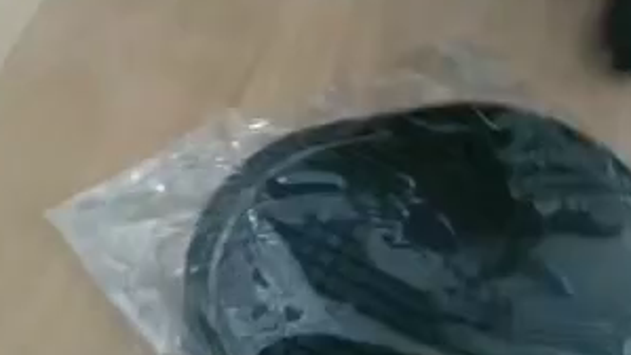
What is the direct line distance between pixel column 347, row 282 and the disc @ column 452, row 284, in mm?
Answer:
17 mm
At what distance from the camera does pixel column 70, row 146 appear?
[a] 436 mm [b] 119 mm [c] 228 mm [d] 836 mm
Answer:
b
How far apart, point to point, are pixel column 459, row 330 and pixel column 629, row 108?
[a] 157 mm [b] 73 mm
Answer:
b
